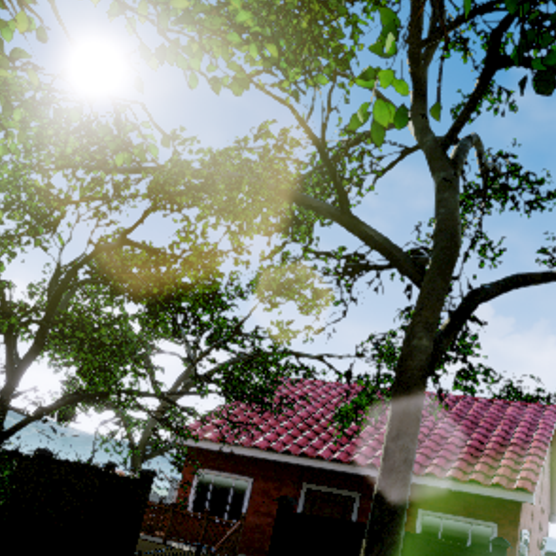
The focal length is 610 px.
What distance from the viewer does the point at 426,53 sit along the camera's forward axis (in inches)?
439

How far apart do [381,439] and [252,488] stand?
3989 millimetres

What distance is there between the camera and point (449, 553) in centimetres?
882

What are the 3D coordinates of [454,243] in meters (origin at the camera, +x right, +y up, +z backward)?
(2.62, 0.46, -8.72)

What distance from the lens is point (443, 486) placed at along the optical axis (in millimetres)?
13898

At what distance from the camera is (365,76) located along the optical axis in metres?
3.02

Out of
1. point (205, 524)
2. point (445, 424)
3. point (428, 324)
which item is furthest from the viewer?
point (445, 424)

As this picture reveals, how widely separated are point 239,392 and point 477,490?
6.85 meters

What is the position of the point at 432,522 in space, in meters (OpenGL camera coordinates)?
(3.95, -6.24, -14.26)

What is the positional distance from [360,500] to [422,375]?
29.1ft

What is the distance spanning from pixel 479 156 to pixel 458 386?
201 inches

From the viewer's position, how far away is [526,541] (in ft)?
49.3

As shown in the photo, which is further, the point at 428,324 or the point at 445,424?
the point at 445,424

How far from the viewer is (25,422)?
402 inches

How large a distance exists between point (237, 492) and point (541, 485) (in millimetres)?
9543

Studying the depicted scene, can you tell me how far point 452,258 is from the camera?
8610mm

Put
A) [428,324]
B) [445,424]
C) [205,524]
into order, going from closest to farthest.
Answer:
[428,324] → [205,524] → [445,424]

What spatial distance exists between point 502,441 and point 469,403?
3498 mm

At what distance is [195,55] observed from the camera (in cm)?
497

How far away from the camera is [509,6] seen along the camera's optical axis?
3132mm

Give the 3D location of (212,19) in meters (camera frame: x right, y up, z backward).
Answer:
(-0.44, 1.87, -4.94)

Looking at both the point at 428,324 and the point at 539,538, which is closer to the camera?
the point at 428,324
